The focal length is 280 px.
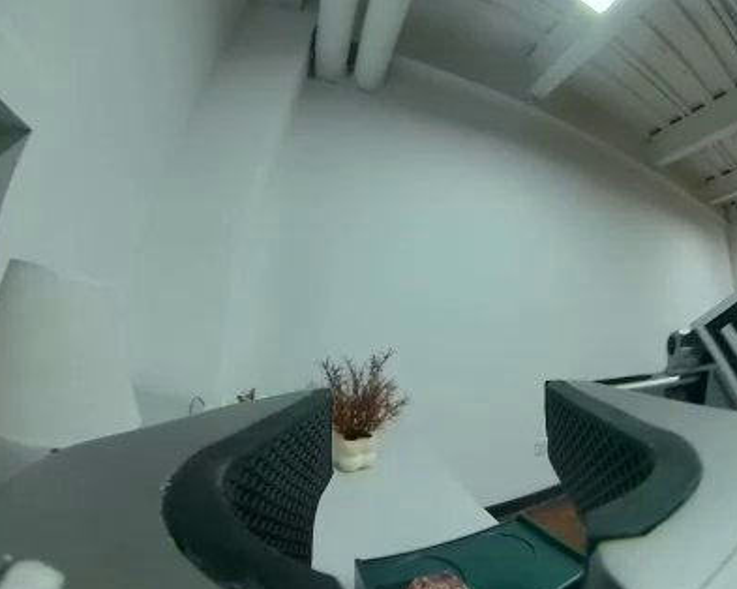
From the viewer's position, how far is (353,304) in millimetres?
1274

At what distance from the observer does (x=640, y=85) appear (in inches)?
43.95

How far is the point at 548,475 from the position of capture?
1378 mm

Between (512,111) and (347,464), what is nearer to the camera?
(347,464)

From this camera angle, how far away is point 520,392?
137.1 centimetres

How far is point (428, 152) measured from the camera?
4.416 feet

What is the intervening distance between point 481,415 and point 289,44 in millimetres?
2061

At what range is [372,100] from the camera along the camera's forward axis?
1316mm

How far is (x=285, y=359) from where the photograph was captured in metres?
1.229

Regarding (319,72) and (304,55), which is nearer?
(304,55)

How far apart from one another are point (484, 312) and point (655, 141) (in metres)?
2.558

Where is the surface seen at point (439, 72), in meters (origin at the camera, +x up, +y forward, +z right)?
(1.275, 1.278, 0.362)

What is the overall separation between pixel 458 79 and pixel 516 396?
1854mm

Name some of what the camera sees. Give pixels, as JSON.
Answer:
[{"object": "case", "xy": [507, 569]}]

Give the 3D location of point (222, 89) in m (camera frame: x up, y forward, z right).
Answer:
(0.835, 0.995, -0.677)

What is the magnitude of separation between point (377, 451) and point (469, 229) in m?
1.091

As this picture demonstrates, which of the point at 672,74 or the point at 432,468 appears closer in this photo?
the point at 432,468

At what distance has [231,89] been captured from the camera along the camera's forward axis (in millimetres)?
1003
